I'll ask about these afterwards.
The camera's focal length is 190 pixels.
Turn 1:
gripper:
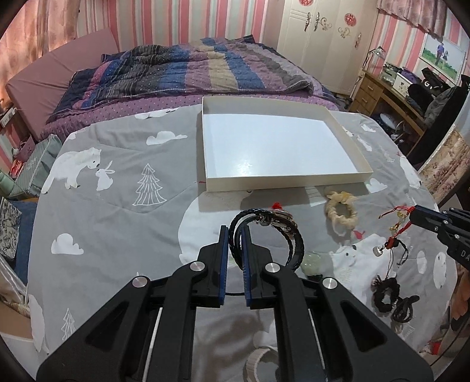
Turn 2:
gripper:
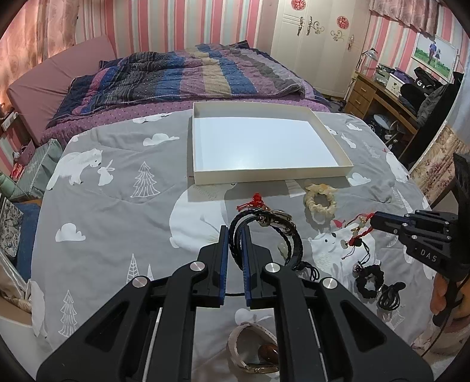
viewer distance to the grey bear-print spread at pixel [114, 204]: 26.2cm
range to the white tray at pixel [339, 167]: 33.1cm
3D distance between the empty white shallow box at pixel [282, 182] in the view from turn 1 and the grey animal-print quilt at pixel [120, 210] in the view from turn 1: 24.6cm
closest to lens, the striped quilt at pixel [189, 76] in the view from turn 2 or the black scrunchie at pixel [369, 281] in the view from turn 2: the black scrunchie
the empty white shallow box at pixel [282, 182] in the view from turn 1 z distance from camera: 27.2cm
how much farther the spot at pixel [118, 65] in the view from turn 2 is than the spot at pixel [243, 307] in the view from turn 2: 102.9cm
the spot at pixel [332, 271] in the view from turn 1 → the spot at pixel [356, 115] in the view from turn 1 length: 55.8cm
